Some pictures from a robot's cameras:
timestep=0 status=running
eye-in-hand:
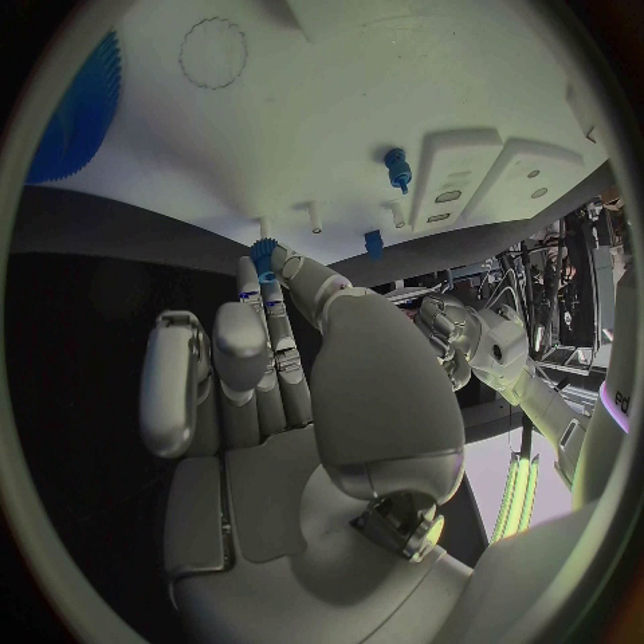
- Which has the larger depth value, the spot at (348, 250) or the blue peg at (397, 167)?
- The spot at (348, 250)
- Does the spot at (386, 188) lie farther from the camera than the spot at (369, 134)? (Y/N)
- Y
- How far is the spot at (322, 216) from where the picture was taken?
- 0.149 meters
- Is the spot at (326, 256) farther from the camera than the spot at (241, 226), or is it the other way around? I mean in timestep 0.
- The spot at (326, 256)
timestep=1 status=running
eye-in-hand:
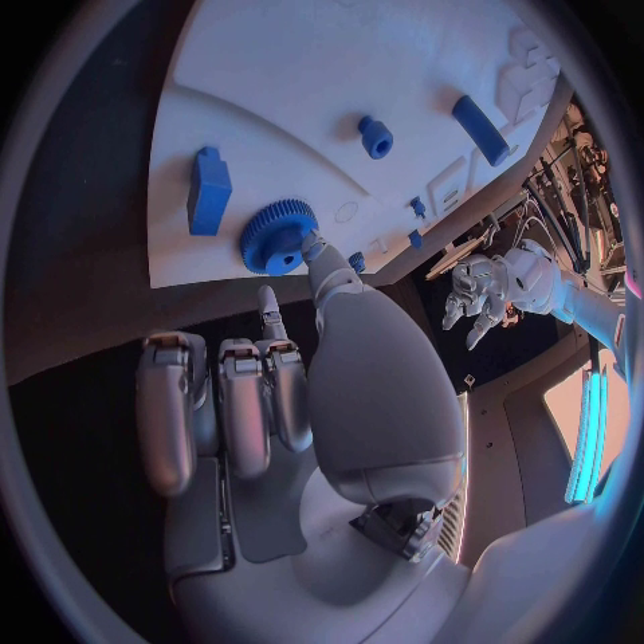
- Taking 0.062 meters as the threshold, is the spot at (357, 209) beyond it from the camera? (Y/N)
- Y
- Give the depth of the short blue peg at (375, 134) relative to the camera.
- 0.060 meters
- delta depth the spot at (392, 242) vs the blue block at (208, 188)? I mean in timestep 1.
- 0.216 meters
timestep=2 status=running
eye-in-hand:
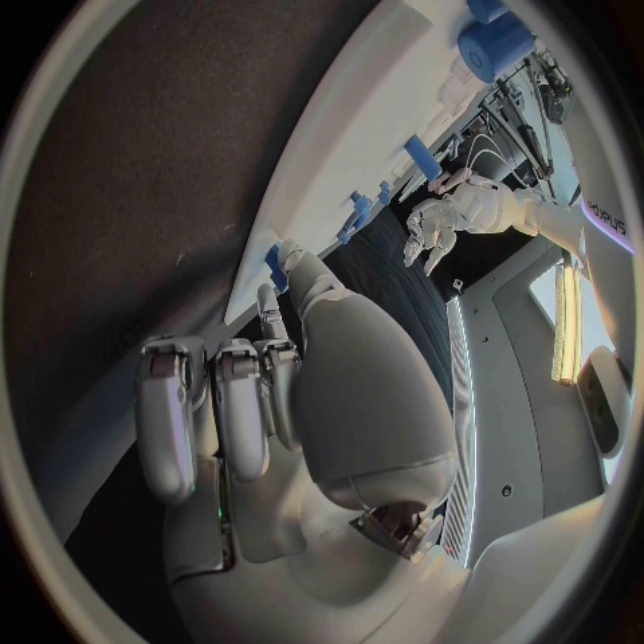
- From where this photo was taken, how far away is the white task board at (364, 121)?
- 0.057 meters
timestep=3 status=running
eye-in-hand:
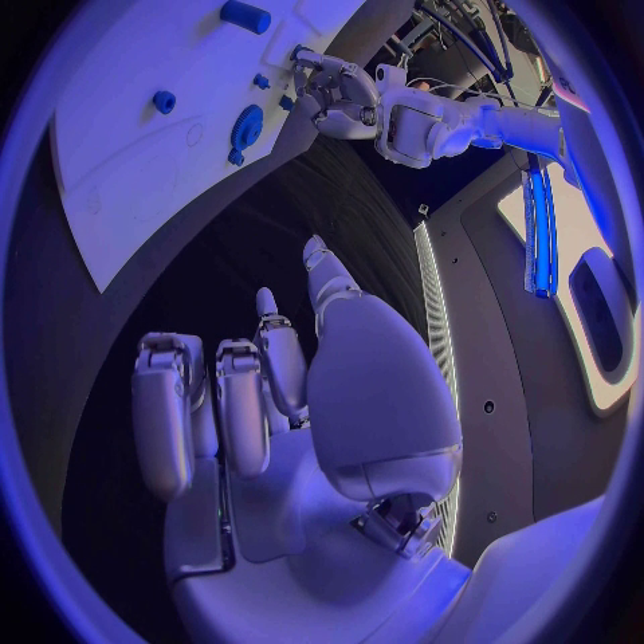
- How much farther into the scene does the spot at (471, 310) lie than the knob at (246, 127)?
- 1.178 meters
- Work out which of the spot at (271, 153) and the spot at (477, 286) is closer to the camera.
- The spot at (271, 153)
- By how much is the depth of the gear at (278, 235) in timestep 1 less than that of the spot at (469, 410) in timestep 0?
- 1.923 meters
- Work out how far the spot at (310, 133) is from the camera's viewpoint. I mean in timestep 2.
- 0.060 meters
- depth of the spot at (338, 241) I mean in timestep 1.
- 0.186 meters
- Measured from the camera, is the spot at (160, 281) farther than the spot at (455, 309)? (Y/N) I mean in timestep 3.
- N
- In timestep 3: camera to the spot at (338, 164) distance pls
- 1.698 meters
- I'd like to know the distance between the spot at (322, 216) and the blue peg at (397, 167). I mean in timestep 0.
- 0.075 meters
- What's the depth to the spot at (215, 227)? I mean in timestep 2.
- 0.074 meters
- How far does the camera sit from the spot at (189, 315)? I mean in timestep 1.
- 0.167 meters
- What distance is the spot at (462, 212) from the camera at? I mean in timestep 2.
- 0.319 meters
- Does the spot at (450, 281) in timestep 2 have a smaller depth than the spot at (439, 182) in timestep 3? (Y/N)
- N
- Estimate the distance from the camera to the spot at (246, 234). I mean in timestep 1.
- 0.108 meters
